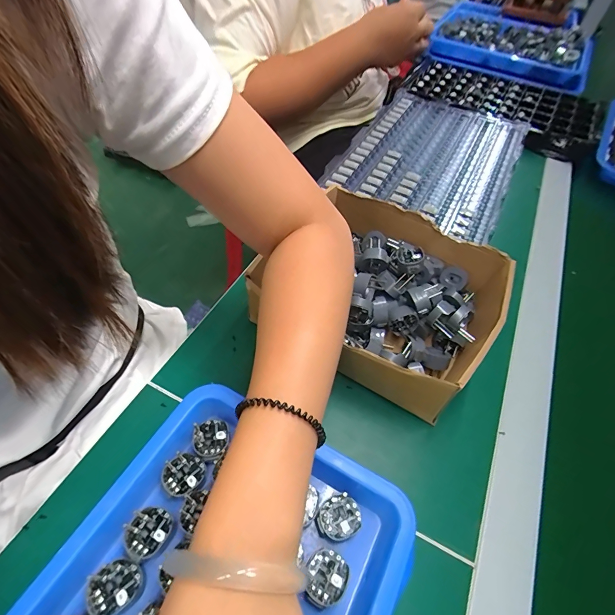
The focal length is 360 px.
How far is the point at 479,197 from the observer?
0.484 m

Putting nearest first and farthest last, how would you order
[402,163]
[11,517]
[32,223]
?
[32,223]
[11,517]
[402,163]

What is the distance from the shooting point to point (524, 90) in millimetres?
684

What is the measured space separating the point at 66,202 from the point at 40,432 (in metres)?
0.196

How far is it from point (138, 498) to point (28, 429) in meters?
0.102

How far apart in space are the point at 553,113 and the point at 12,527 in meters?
0.941

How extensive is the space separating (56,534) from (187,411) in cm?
12.8

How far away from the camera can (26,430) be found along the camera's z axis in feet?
0.831

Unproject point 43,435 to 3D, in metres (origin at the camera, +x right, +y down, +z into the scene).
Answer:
(-0.193, 0.094, 0.260)

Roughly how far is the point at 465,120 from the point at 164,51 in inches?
23.37

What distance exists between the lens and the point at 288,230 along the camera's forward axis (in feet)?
0.753

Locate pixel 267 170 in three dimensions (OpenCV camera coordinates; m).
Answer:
(-0.025, -0.087, 0.225)

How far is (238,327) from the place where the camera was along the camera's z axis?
36.5 cm

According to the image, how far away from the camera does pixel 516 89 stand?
687mm

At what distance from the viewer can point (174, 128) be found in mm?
181

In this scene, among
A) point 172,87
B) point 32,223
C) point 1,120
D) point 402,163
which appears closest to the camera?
point 1,120

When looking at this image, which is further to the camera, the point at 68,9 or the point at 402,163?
the point at 402,163

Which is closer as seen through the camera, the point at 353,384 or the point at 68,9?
the point at 68,9

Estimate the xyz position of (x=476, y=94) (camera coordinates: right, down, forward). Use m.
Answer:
(0.323, -0.407, 0.678)

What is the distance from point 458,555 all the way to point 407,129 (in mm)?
580

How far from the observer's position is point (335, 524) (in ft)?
0.750

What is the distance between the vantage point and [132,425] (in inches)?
11.66

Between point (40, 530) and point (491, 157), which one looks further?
point (491, 157)
